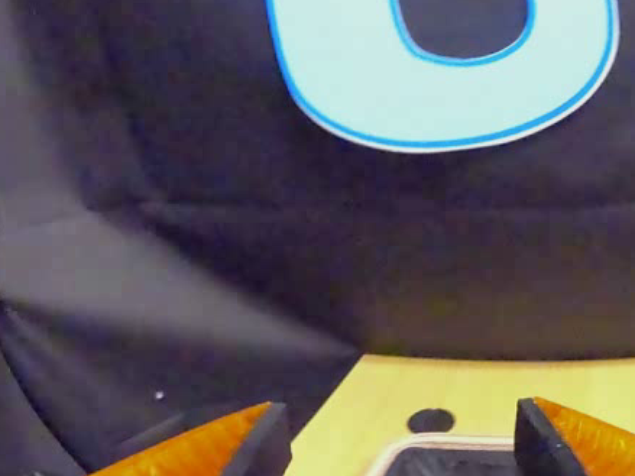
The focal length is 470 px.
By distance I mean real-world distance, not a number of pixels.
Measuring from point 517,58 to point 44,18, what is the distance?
1.825ft

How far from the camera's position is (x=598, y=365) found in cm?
45.0

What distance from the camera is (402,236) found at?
44.3cm

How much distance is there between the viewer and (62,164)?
0.533m

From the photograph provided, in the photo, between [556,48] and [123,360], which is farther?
[123,360]

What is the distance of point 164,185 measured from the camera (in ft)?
1.713

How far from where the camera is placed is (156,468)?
0.102m

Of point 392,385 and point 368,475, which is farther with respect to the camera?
point 392,385

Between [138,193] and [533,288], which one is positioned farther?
[138,193]

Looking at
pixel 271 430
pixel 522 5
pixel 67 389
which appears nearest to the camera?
pixel 271 430

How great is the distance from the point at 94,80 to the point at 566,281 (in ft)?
1.892

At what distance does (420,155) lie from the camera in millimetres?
391

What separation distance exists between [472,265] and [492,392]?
18.6 centimetres

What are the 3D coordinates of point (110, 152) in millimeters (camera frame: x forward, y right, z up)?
(520, -257, 110)

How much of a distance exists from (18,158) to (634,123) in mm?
694

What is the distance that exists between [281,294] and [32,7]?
1.761ft

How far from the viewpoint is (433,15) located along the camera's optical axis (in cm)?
32.2

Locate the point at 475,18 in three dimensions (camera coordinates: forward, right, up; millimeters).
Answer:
(311, 119, 197)

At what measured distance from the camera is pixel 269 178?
18.18 inches

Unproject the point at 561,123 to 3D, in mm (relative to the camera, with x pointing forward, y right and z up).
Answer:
(328, 198, 105)

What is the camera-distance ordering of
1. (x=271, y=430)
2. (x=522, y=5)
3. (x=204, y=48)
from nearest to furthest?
(x=271, y=430)
(x=522, y=5)
(x=204, y=48)

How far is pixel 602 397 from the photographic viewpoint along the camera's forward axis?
16.17 inches

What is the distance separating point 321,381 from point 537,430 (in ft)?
1.668
